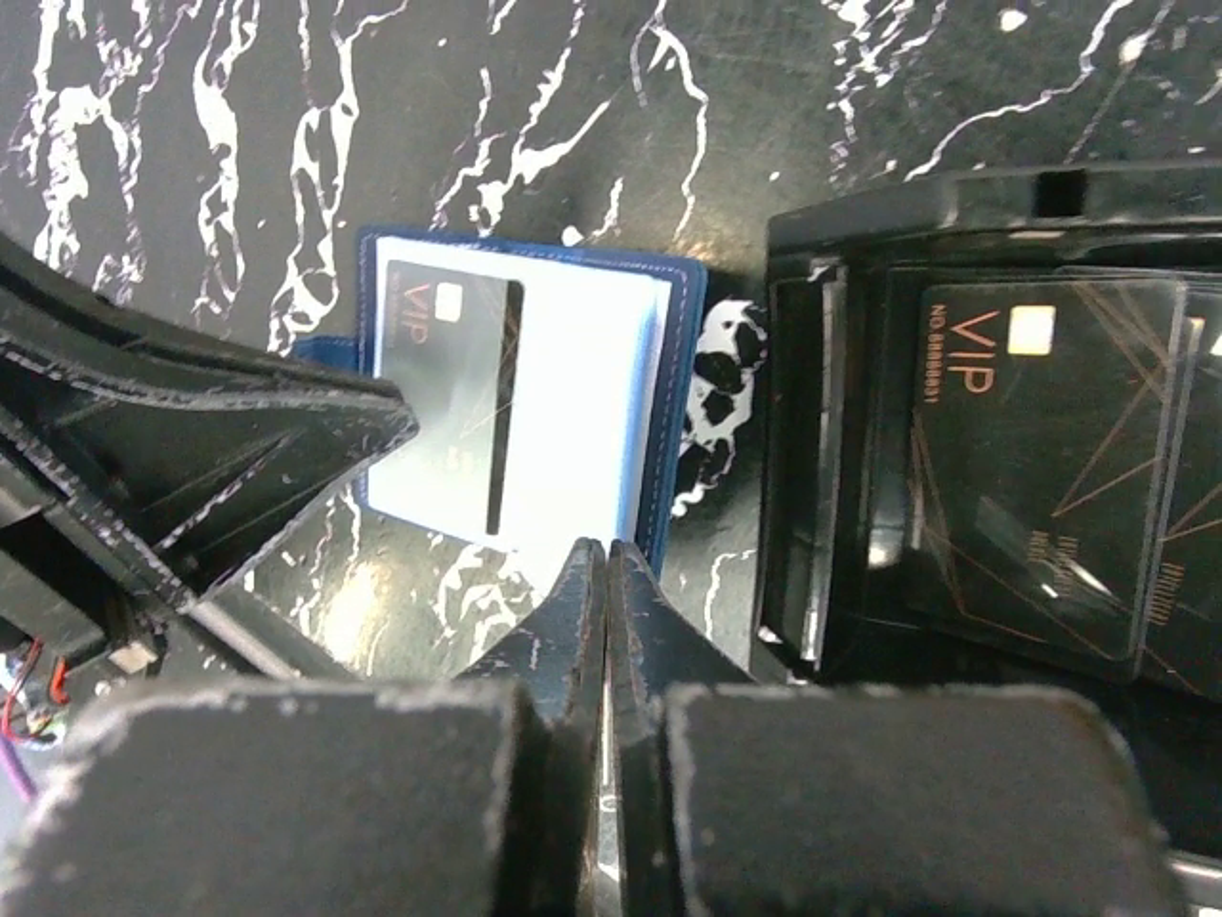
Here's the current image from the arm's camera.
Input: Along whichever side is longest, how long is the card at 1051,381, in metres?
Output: 0.089
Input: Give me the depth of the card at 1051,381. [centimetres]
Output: 17.1
